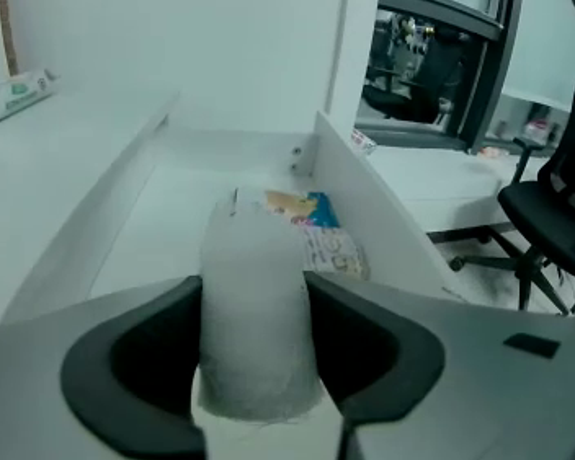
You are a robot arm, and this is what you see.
[request] Say whether the spot at pixel <371, 296> is located less than 10 cm from the camera that shot this.
[reply] yes
[request] Say whether the spot at pixel <428, 147> is located less than 200 cm from the camera that shot this.
[reply] yes
[request] Say whether the spot at pixel <330, 84> is located less than 39 cm from the camera that shot this.
[reply] no
[request] Say whether the spot at pixel <82, 69> is located less than 21 cm from the camera that shot this.
[reply] no
[request] Say whether the spot at pixel <23, 101> is located less than 10 cm from the camera that shot this.
[reply] no
[request] Say whether the spot at pixel <343, 53> is located less than 33 cm from the camera that shot this.
[reply] no
[request] Determine whether the spot at pixel <177, 318> is located at a distance greater than 20 cm from the camera.
[reply] no
